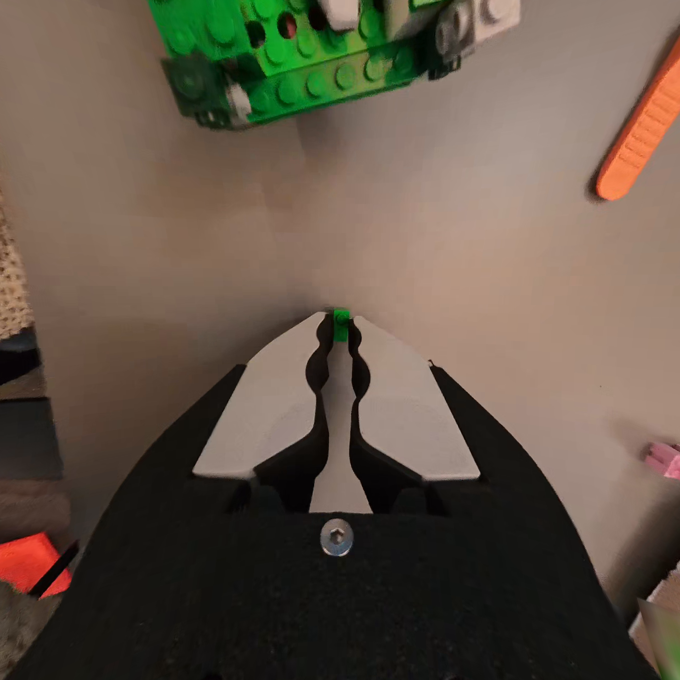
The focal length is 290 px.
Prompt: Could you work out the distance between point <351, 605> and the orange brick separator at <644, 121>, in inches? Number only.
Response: 8.2

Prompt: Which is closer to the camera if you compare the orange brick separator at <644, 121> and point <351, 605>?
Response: point <351, 605>

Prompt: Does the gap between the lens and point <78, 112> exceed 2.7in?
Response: Yes

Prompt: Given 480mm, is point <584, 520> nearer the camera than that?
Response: Yes

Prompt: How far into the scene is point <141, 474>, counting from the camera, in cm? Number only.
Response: 6.2

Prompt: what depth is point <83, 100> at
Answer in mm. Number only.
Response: 127

